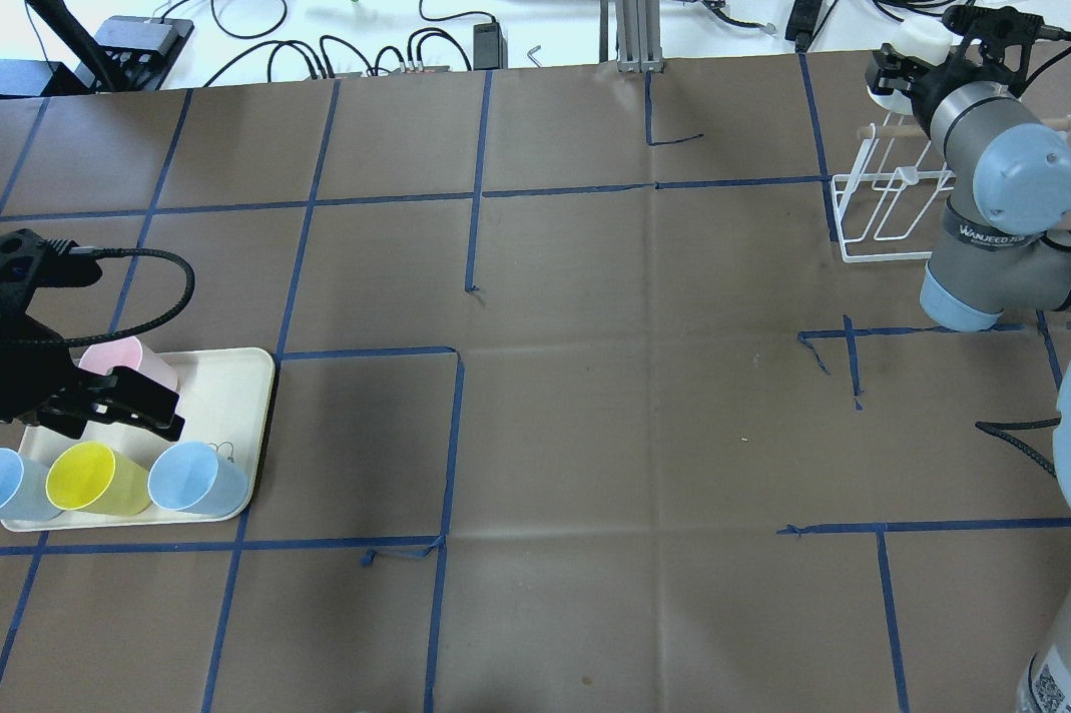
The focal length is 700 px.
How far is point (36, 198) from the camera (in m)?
1.039
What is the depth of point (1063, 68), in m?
1.031
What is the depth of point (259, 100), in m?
1.094
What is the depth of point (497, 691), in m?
0.727
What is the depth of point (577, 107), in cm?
104.8
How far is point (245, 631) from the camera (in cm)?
76.8
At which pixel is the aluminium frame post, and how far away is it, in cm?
(637, 14), 97.5 cm
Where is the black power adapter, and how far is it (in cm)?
(490, 50), 119.3 cm
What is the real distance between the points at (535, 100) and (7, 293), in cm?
72.7
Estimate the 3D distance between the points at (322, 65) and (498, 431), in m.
0.746
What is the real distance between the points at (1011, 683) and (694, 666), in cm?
32.1
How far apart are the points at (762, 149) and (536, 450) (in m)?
0.531
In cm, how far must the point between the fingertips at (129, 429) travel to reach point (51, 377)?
12.6
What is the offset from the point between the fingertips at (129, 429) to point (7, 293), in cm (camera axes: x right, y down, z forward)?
1.7, -10.7, -13.7
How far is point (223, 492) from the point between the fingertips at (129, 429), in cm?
18.5
